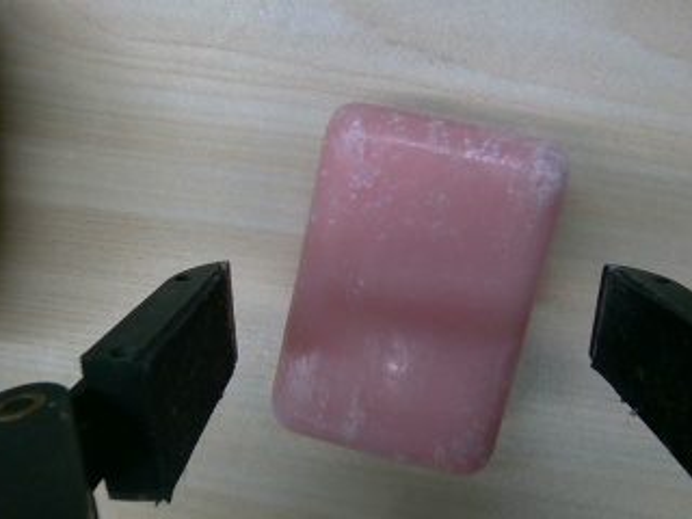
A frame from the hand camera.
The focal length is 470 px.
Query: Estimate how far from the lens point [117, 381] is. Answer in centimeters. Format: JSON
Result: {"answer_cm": 6.5}
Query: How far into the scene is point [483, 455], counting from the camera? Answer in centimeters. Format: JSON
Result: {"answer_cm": 8.2}
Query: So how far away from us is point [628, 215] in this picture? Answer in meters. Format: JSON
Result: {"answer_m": 0.116}
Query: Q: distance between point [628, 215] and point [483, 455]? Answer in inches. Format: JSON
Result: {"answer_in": 2.9}
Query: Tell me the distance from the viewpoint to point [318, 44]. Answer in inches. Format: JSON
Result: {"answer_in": 4.9}
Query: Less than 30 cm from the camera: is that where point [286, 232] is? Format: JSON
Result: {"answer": true}
